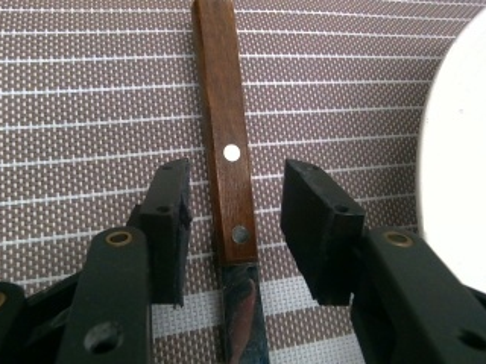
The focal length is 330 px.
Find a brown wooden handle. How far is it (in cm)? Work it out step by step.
Position in the image: (236, 240)
Edges: (204, 133), (245, 129)
Apparent size = sqrt((245 - 204)^2 + (133 - 129)^2) = 41 px
True size: about 1.4 cm
Distance from the camera = focal length * true size / apparent size = 330 * 1.4 / 41 = 11.3 cm
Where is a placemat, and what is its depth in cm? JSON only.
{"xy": [70, 105], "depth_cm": 11.8}
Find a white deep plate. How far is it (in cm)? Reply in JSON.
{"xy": [473, 132], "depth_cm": 11.6}
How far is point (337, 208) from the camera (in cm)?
7.5
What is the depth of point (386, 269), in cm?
6.2
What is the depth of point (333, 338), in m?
0.115
